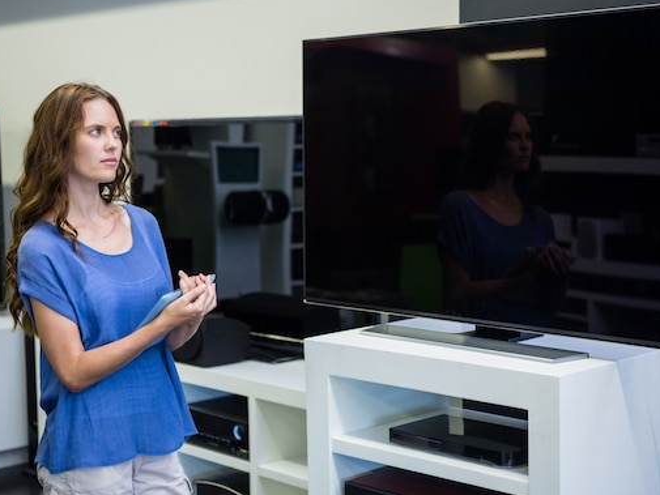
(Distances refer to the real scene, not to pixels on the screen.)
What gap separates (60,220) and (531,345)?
1.07 meters

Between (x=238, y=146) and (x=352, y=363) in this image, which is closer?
(x=352, y=363)

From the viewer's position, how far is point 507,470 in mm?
2450

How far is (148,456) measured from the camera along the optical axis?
231 centimetres

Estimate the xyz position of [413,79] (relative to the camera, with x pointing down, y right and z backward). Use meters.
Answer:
(-0.41, 0.20, -2.74)

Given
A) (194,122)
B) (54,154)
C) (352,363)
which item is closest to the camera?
(54,154)

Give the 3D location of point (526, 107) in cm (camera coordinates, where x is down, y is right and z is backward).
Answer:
(-31, 43, -250)

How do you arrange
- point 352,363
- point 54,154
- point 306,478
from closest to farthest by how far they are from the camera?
point 54,154 → point 352,363 → point 306,478

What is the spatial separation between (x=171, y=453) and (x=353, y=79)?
1.08m

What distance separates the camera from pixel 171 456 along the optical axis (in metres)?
2.35

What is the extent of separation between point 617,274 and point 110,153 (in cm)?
109

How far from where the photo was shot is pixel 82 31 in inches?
185

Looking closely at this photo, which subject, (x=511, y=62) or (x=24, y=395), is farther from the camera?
(x=24, y=395)

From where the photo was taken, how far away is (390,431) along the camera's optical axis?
8.87 ft

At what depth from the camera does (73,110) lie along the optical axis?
228 cm

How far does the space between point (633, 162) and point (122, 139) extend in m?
1.06

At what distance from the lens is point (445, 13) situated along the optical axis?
3379mm

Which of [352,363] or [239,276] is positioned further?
[239,276]

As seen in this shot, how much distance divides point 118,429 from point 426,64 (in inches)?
44.2

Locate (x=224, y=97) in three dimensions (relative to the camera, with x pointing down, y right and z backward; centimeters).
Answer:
(-55, -39, -413)

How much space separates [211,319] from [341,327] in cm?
48

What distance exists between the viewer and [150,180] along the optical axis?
4072 millimetres

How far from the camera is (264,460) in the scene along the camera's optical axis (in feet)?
11.2
